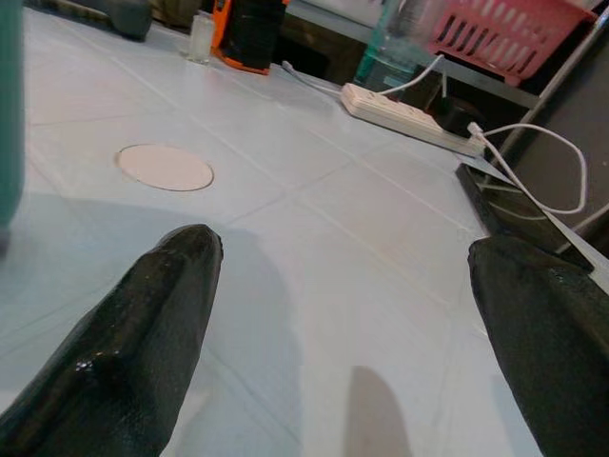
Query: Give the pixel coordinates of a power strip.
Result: x=409, y=109
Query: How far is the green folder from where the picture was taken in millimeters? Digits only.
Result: green folder not visible
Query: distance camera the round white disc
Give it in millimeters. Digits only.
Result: 207
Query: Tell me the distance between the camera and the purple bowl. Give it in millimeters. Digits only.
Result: not in the image
